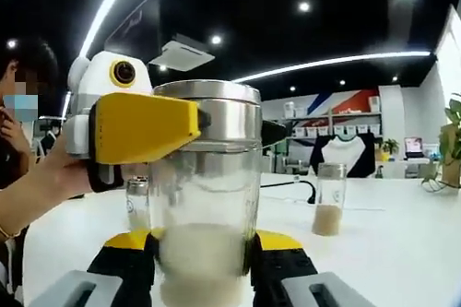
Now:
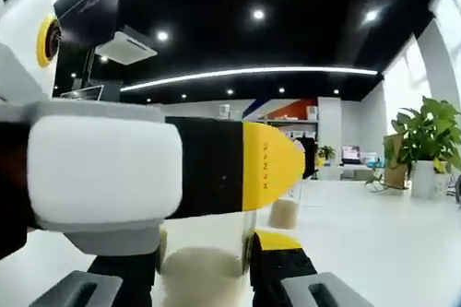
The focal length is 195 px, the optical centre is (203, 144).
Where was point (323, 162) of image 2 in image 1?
[387, 157]
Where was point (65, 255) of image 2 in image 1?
hidden
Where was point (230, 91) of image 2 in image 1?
[292, 88]
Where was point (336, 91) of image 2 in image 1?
[394, 78]
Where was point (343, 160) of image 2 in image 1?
[407, 154]
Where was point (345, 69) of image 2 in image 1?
[398, 53]
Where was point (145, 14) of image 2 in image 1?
[191, 22]
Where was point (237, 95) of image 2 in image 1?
[300, 91]
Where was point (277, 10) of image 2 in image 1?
[320, 0]
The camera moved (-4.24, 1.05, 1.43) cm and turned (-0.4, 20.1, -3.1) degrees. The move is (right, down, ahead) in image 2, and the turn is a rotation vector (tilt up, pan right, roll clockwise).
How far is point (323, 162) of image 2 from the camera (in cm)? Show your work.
Match in image 1: (387, 157)
Lens distortion: too large to triangulate
Depth by eye ≈ 255.4 cm
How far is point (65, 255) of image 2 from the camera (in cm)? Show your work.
Match in image 1: hidden, so can't triangulate
Depth by eye ≈ 15.4 cm
